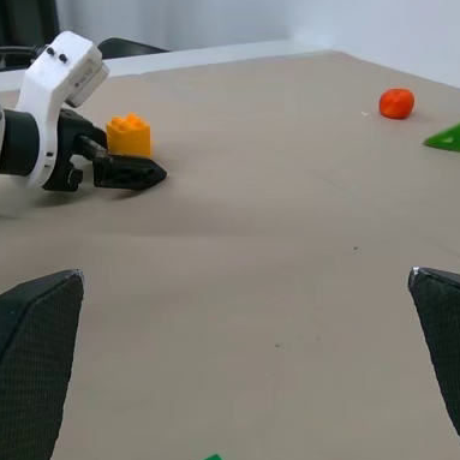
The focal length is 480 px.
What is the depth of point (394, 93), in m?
0.572
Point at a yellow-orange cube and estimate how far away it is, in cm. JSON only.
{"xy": [129, 135], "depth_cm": 40.9}
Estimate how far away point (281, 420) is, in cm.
21.5
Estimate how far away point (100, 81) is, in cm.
35.4
